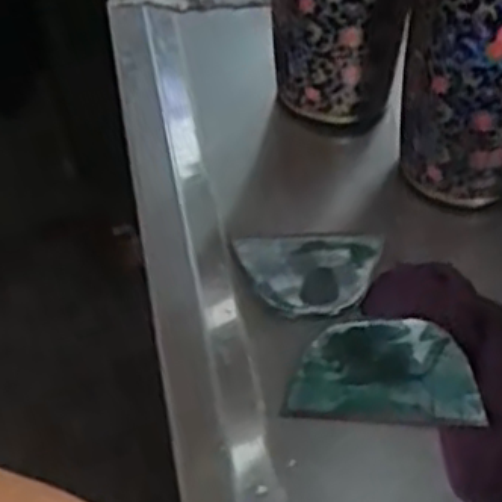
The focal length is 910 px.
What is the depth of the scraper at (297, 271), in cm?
48.7
